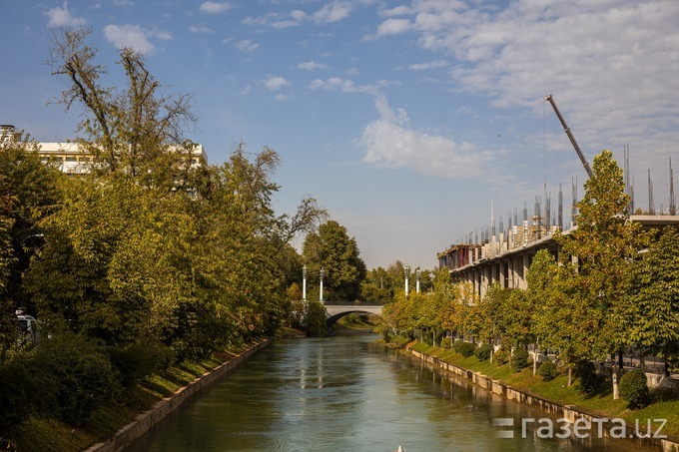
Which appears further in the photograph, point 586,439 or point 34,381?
point 586,439

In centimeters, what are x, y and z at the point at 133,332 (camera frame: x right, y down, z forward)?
(-808, 419, 3075)

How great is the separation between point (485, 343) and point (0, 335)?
144ft

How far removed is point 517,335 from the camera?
47.2 meters

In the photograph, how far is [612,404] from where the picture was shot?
3272cm

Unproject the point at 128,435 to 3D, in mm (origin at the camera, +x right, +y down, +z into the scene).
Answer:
(-7386, 7334, 27438)

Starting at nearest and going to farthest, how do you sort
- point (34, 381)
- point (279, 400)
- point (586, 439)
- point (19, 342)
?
1. point (34, 381)
2. point (19, 342)
3. point (586, 439)
4. point (279, 400)

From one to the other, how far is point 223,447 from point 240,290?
33.9m

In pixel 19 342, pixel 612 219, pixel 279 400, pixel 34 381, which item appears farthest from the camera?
pixel 279 400

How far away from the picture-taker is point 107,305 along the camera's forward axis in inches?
1157

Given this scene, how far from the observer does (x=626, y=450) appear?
88.6ft

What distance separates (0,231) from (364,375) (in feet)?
131

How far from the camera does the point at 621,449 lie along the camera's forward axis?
27297mm

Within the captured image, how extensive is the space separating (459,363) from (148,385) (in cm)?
3356

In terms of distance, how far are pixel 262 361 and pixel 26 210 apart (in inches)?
1427

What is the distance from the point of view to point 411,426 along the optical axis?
34531 millimetres

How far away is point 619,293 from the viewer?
33.8 m

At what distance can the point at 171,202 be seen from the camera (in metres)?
50.5

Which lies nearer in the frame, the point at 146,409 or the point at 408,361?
the point at 146,409

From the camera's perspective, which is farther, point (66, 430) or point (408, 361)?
point (408, 361)

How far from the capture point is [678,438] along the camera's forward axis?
2552 centimetres

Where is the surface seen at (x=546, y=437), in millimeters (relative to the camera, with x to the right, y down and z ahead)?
(8217, 8395, 31109)

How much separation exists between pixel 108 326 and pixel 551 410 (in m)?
20.9
